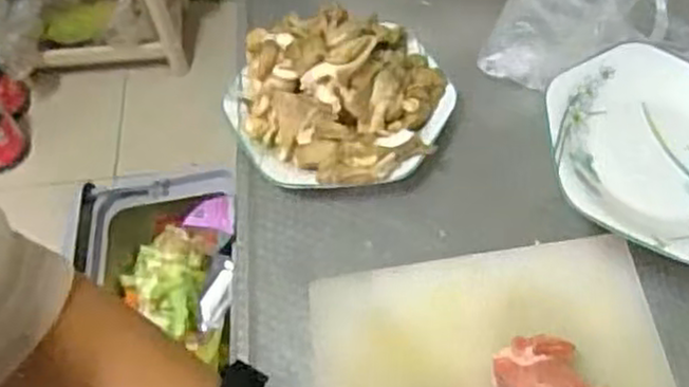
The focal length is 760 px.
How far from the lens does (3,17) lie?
5.267ft

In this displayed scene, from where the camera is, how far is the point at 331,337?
624 mm

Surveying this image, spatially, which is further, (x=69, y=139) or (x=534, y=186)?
(x=69, y=139)

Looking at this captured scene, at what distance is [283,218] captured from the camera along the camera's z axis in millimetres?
696

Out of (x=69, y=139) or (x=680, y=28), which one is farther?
(x=69, y=139)

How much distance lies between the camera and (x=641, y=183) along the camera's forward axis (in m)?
0.588

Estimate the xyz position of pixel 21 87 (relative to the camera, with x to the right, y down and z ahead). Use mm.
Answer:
(-644, -221, 1692)

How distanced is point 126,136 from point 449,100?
69.55 inches

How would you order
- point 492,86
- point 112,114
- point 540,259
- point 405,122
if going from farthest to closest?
point 112,114
point 492,86
point 405,122
point 540,259

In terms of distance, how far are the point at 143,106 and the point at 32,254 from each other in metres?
1.969

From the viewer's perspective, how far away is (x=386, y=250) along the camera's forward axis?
67.8 centimetres

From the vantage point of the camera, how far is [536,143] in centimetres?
70.2

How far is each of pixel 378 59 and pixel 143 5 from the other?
1.086m

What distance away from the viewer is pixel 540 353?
0.556 meters

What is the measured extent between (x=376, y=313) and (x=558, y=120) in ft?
0.707

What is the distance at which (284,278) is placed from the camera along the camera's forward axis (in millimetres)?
667

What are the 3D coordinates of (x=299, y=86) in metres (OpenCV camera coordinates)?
(-0.037, -0.092, 0.663)

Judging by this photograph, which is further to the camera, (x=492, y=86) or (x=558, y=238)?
(x=492, y=86)

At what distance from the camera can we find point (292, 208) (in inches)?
27.58

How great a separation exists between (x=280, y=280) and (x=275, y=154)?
112mm

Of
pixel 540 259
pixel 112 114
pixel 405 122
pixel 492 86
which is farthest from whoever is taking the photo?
pixel 112 114

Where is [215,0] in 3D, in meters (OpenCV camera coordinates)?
(-0.305, -0.469, 1.902)

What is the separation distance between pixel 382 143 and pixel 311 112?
0.068m
